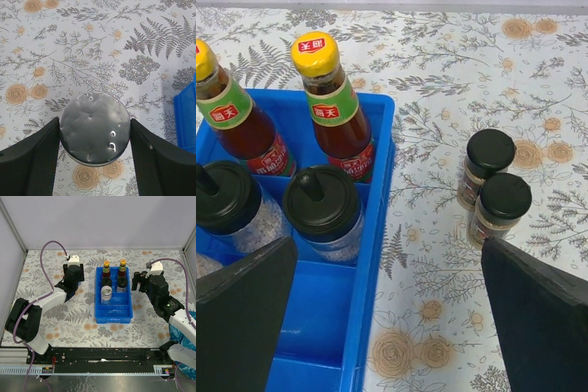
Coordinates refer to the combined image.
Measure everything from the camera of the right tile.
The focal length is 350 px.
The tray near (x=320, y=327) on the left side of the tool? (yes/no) Yes.
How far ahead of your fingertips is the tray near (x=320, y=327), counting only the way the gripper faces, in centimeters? Estimated 4.6 cm.
